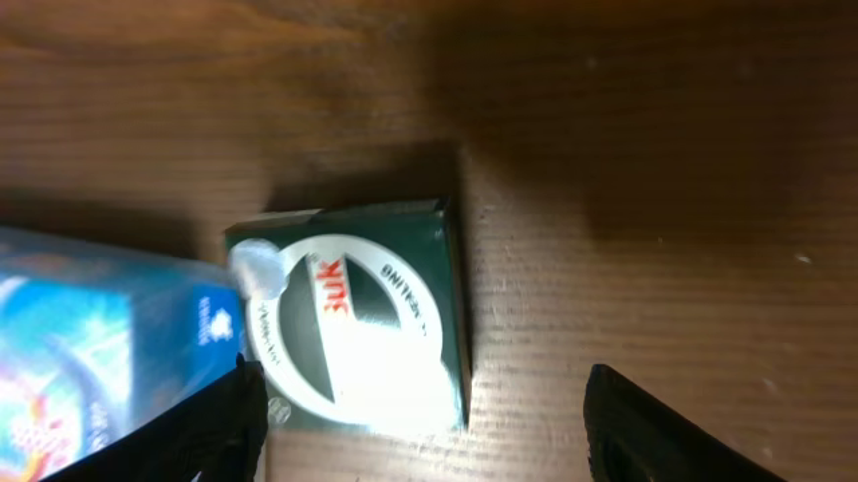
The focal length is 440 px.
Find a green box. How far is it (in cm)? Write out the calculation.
Location: (355, 327)
Endpoints: (248, 332), (461, 312)
Size in the image = √((461 - 248)² + (332 - 312)²) = 214 px
True size ≈ 6.1 cm
Distance = focal length · true size / size in the image = 440 · 6.1 / 214 = 12.5 cm
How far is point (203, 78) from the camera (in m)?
0.131
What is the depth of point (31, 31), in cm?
13.5
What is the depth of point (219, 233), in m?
0.145
